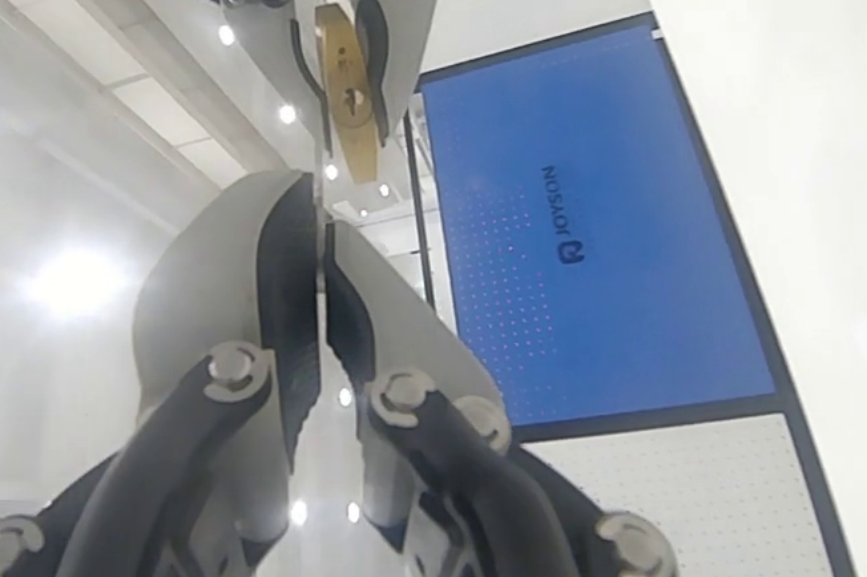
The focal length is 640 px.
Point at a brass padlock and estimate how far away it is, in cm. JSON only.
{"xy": [346, 107], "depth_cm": 16.9}
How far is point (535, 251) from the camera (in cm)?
224.9
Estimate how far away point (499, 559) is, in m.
0.070
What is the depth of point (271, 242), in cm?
11.3
